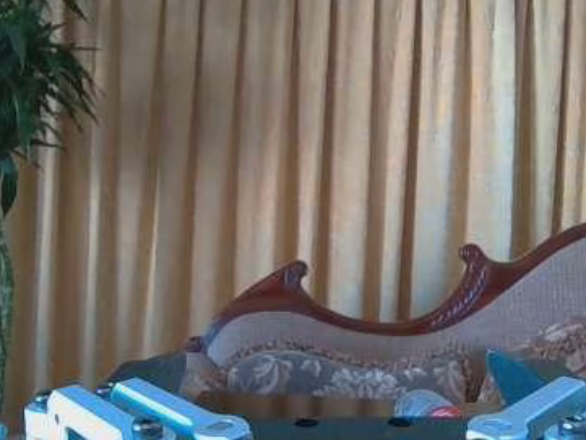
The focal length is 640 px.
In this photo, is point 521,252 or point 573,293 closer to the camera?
point 573,293

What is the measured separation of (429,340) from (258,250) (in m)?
0.87

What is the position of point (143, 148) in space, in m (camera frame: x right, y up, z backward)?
(-0.608, 0.293, -2.626)

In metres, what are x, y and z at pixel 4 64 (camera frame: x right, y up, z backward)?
(-0.847, 0.459, -1.884)

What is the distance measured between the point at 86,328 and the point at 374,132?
4.638ft

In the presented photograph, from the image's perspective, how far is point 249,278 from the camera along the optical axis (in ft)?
8.55

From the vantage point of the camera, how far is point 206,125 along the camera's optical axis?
2618 millimetres

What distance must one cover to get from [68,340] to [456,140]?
177.2 centimetres

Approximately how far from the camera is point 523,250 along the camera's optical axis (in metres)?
2.56

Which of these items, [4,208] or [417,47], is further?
[417,47]

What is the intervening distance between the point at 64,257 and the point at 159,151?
58.2 cm

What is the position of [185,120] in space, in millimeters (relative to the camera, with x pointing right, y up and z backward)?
(-435, 406, -2619)

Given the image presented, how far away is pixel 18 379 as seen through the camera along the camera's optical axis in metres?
2.62

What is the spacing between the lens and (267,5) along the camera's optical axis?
259.9 cm

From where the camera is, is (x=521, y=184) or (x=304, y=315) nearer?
(x=304, y=315)

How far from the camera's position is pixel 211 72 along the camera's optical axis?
8.573 ft

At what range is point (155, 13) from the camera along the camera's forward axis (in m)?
2.61

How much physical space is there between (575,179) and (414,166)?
2.203ft

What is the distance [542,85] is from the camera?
2.58 meters

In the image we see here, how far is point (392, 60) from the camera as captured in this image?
8.475 feet

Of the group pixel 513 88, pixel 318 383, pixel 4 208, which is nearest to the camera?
pixel 318 383

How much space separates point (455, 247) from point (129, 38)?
157.8cm

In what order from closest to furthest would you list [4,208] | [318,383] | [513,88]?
[318,383] < [4,208] < [513,88]
